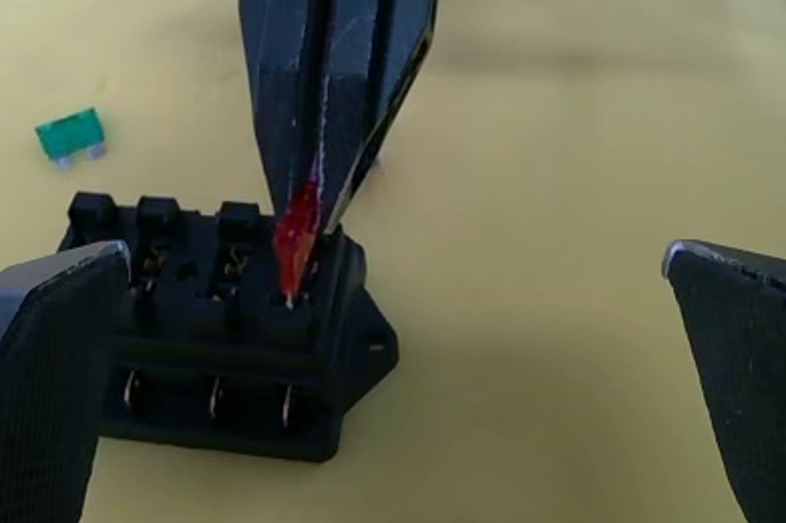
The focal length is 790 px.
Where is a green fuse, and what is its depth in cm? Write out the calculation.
Location: (71, 135)
Edges: (42, 150), (103, 129)
Size in pixels = √((103 - 42)² + (150 - 129)²) = 65 px
Actual size ≈ 1.8 cm
Distance = focal length × actual size / size in pixels = 790 × 1.8 / 65 = 21.9 cm
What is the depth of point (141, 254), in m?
0.166
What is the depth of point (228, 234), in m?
0.165
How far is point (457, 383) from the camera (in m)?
0.165
